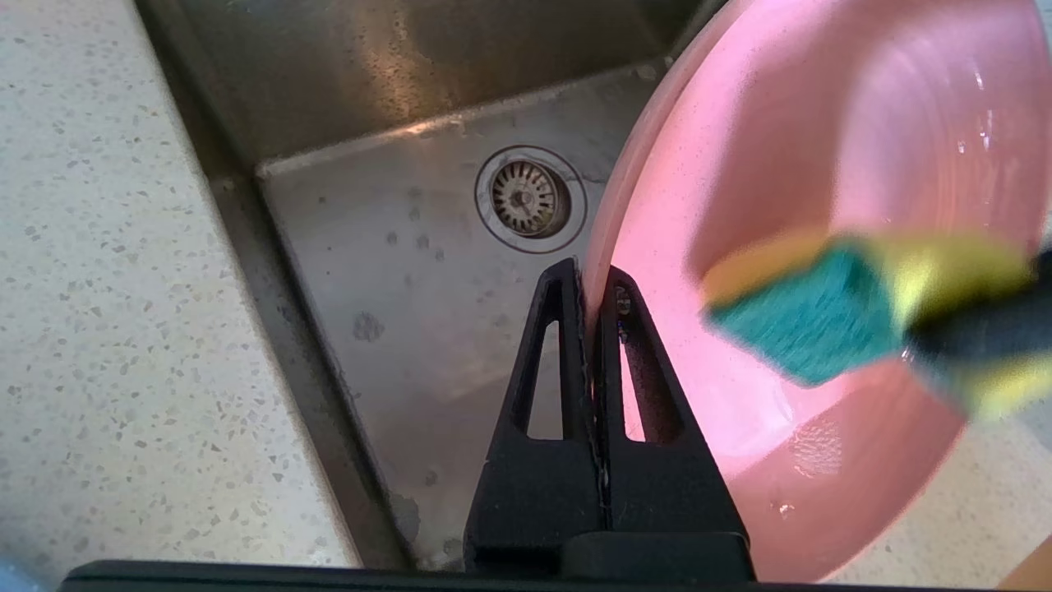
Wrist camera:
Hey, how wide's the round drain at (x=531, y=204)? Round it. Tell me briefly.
That'd be about 11 cm.

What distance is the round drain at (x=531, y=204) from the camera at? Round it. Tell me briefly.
Maybe 54 cm.

